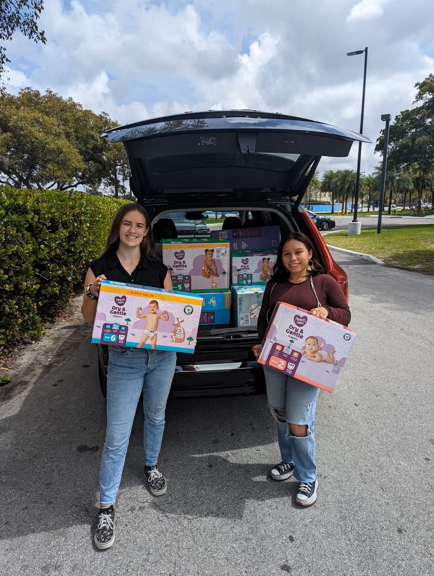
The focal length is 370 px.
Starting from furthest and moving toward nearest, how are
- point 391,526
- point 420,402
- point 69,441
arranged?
1. point 420,402
2. point 69,441
3. point 391,526

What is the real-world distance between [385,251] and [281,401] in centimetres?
1140

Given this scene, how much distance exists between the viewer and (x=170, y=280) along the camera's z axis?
220 centimetres

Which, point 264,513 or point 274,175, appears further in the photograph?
point 274,175

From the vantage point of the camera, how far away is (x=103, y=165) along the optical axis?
2786 cm

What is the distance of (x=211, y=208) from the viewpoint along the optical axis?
3350 mm

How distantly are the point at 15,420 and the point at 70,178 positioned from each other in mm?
24179

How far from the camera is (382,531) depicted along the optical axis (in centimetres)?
194

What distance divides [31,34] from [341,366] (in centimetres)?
872

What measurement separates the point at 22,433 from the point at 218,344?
167 cm

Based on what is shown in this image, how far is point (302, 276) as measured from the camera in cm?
212

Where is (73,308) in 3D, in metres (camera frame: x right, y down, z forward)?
(-2.37, 0.33, 6.04)

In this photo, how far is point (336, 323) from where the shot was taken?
1.91 metres

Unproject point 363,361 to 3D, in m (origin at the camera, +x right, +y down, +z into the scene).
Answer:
(1.62, 0.82, 4.06)

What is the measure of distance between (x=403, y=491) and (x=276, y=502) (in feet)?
2.55

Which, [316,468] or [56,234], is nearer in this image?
[316,468]

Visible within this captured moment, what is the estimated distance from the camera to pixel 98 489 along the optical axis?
224 cm

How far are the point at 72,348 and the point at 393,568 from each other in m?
3.78

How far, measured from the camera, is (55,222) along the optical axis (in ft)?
15.8

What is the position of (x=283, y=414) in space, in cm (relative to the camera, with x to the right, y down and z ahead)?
(40, 77, 223)

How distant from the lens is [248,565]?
1758 mm

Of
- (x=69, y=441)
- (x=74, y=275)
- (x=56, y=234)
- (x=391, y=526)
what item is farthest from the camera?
(x=74, y=275)

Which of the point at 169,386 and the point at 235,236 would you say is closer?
the point at 169,386
